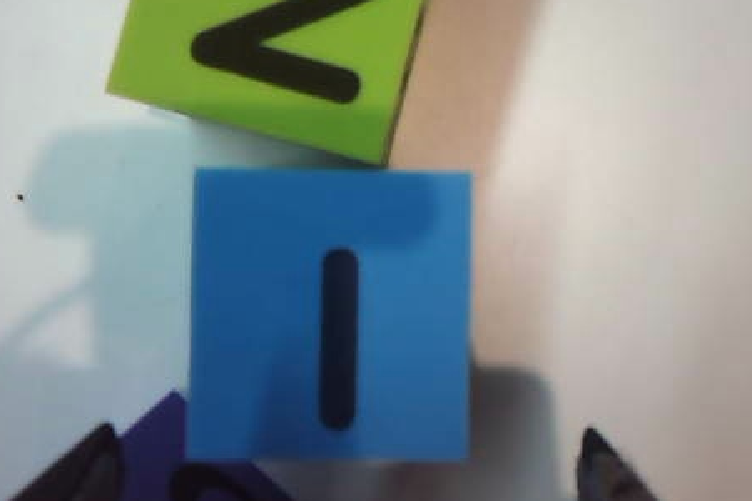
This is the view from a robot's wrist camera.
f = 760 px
Taken left-right from the claw, the blue block near column 330, row 299 is located 0.3 in left.
Only counting the approach direction, the blue block near column 330, row 299 is forward of the fingertip plane by 1.6 in.
